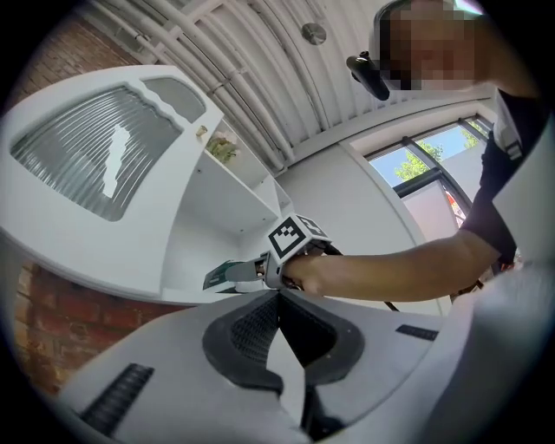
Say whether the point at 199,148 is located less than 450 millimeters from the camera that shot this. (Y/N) Y
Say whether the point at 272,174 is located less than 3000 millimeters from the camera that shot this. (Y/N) Y
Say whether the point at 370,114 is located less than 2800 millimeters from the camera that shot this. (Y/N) Y
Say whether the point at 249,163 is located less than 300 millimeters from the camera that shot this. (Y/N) N
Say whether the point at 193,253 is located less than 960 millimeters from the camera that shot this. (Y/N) Y
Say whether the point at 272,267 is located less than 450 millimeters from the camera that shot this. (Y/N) Y
